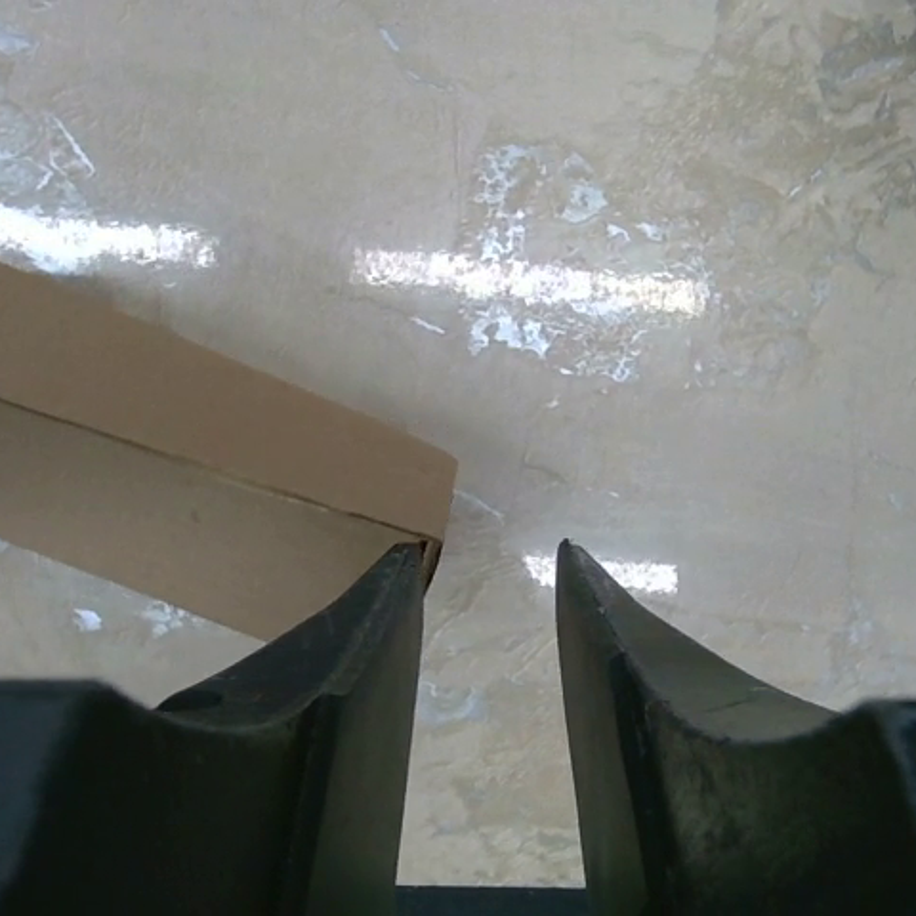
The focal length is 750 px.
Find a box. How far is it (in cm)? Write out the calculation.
Position in the image: (222, 468)
Edges: (81, 568), (172, 335)
Apparent span = √((172 − 81)² + (568 − 335)²) = 250 px
Real span ≈ 6.2 cm
Depth = focal length × real span ÷ apparent span = 750 × 6.2 ÷ 250 = 18.6 cm
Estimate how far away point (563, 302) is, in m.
0.277
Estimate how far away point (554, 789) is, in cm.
30.5
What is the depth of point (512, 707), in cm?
29.9
